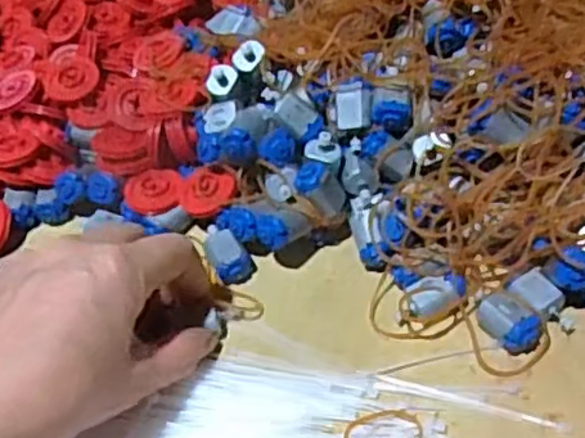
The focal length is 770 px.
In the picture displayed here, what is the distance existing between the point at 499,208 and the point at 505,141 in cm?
3.2

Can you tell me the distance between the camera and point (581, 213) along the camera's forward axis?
35.3 cm

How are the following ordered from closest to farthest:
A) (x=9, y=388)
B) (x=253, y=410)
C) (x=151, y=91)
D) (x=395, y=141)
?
(x=9, y=388) → (x=253, y=410) → (x=395, y=141) → (x=151, y=91)

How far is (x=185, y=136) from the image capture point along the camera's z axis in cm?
43.0

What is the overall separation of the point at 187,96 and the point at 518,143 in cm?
18.1

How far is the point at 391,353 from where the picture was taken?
0.368 m

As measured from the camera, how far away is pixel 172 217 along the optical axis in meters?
0.426

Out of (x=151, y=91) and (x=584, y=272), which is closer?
(x=584, y=272)

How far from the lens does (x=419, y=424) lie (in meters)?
0.339

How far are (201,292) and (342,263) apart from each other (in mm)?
76

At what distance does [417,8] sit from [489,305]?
169mm

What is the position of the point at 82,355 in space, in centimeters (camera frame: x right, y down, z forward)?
(-8.0, 5.2, 29.6)

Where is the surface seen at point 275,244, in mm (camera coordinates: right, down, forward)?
(-8, 13, 388)

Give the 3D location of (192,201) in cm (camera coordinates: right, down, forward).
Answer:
(-5.4, -1.0, 42.1)

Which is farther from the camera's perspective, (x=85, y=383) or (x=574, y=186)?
(x=574, y=186)

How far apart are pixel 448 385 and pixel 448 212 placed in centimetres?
8.1

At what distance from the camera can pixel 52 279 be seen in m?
0.312

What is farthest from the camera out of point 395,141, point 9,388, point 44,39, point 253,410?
point 44,39

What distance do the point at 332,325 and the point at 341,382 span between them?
0.112 ft

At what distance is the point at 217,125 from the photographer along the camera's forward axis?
0.427 meters

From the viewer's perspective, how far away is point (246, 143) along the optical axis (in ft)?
1.303

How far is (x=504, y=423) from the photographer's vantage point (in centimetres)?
33.7

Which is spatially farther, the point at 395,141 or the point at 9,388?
the point at 395,141
